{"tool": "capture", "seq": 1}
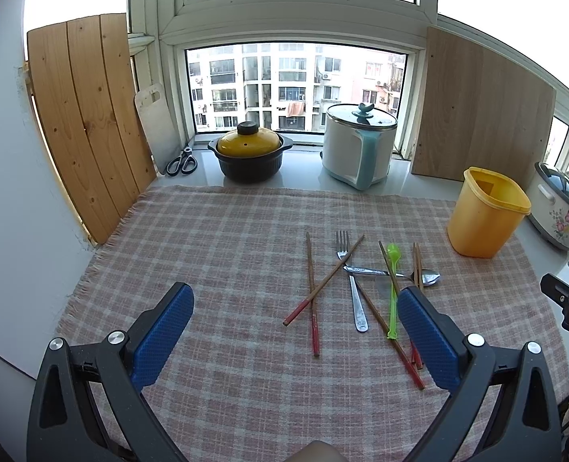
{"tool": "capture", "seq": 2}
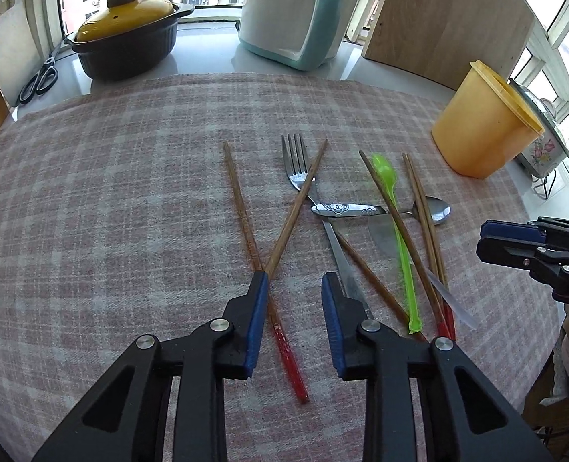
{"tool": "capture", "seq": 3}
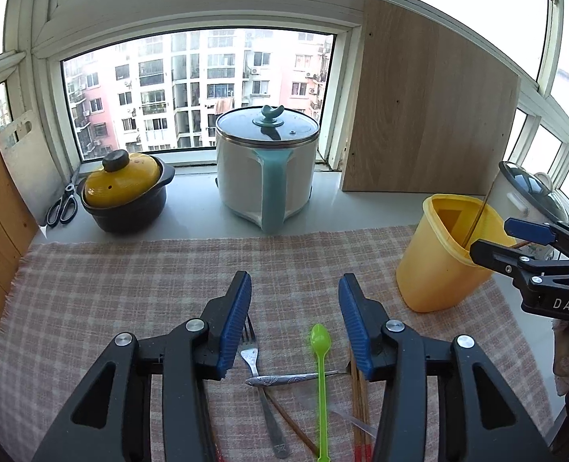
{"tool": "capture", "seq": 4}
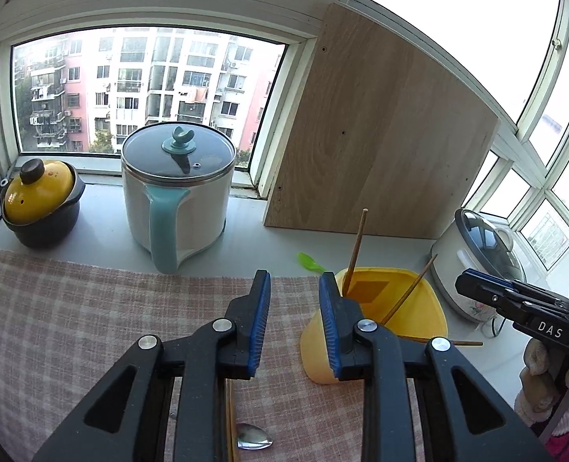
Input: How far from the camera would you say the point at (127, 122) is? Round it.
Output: Approx. 0.39 m
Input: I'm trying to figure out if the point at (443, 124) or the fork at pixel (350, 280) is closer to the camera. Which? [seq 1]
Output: The fork at pixel (350, 280)
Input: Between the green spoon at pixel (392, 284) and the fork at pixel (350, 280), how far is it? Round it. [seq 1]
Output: Approx. 0.07 m
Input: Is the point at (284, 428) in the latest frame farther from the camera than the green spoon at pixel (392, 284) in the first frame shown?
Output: No
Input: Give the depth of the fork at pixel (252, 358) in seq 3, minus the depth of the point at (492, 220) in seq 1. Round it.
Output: -0.05 m
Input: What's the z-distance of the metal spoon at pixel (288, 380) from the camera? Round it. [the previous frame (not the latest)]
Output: Approx. 0.23 m
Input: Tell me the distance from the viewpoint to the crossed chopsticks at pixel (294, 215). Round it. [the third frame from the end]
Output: Approx. 0.19 m
